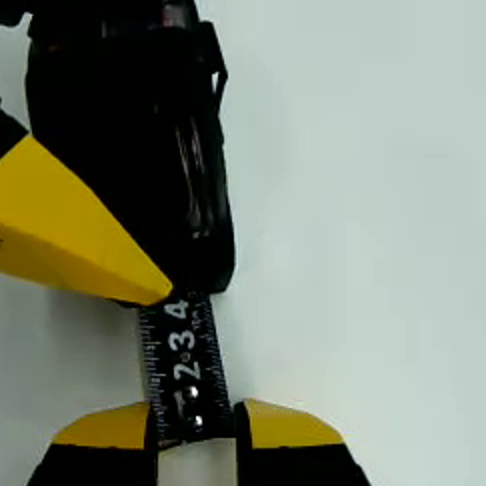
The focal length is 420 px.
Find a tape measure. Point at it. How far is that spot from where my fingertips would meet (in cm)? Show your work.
Where the fingertips would meet: pixel (214, 398), depth ~ 12.5 cm
Tape measure: pixel (189, 401), depth ~ 11.0 cm
Forward = object depth - fingertip depth = 11.0 - 12.5 = -1.5 cm
Right of the fingertips ~ -0.8 cm
Down from the fingertips ~ -0.7 cm
Straight-line distance = sqrt(forward**2 + right**2 + down**2) = sqrt((-1.5)**2 + (-0.8)**2 + (-0.7)**2) = 1.8 cm
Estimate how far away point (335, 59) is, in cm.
18.5
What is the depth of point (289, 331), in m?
0.133
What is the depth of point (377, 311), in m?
0.133
